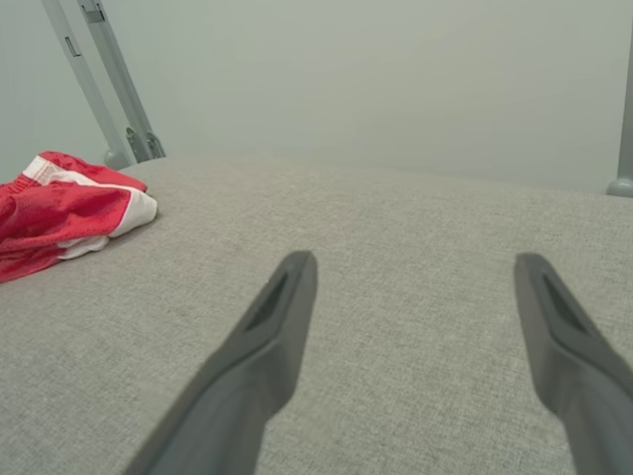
The distance between the lens and the garment at (x=2, y=220) is 39.1 cm.
From the lens, the spot at (x=544, y=19) is about 54.0 cm away.
From where the picture was taken, the spot at (x=412, y=154) is about 75.6 cm away.
From where the picture was taken, the spot at (x=10, y=407) is about 28.5 cm away.
Of the spot at (x=492, y=25) and the spot at (x=191, y=447), the more remote from the camera is the spot at (x=492, y=25).
